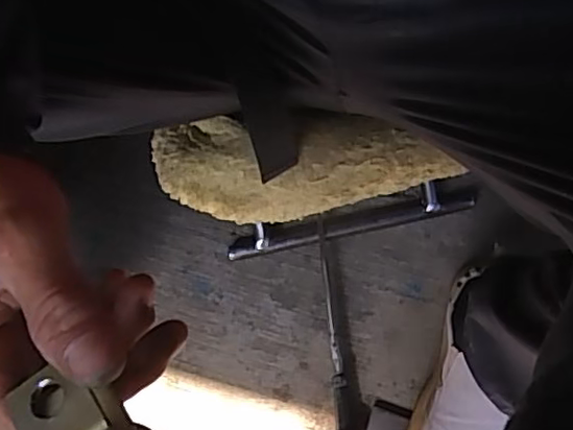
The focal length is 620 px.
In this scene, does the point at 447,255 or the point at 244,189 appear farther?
the point at 447,255

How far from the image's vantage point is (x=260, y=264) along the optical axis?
0.699m

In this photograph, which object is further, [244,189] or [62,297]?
[244,189]

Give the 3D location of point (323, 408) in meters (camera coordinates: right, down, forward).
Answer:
(0.040, 0.204, 0.645)

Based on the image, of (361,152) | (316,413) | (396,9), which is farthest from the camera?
(316,413)

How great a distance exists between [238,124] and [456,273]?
0.322m

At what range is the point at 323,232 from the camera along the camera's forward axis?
2.255ft

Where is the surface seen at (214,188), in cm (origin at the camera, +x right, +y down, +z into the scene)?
(-5.4, -2.0, 48.7)

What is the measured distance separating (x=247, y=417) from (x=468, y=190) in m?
0.351

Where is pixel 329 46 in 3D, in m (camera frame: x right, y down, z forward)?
(0.028, -0.104, 0.382)

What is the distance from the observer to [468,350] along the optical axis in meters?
0.557

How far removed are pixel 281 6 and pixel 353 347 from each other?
1.316ft

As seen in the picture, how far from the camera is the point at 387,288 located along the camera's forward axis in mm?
681

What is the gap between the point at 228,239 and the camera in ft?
2.337

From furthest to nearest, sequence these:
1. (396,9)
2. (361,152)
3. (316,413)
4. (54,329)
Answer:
1. (316,413)
2. (361,152)
3. (396,9)
4. (54,329)

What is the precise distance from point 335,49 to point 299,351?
37.9cm

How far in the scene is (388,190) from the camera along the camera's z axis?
0.499m

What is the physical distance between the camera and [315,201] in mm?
492

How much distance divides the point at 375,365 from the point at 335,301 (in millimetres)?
81

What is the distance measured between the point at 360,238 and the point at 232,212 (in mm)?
242

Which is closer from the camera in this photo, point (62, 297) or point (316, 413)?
point (62, 297)

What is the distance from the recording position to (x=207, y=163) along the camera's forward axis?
0.485 metres

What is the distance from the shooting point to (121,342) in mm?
214
